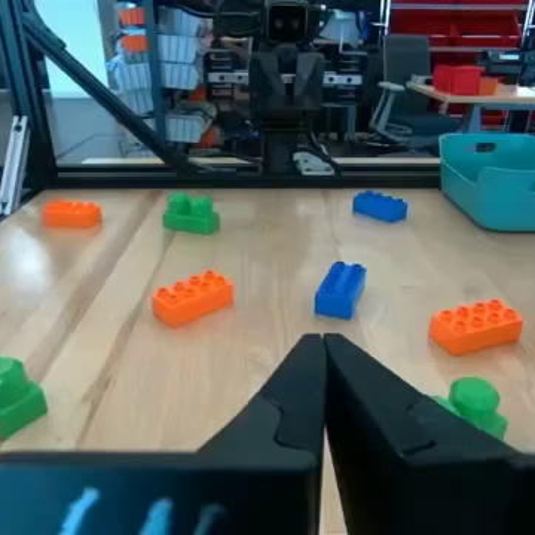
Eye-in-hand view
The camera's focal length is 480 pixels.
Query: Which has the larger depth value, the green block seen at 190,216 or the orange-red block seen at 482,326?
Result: the green block
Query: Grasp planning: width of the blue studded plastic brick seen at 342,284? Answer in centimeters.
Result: 3.3 cm
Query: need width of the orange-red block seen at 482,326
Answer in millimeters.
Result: 33 mm
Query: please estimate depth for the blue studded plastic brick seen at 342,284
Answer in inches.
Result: 16.2 in
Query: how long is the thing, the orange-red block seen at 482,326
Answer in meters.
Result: 0.070 m
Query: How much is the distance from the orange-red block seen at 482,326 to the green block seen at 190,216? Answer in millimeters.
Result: 337 mm
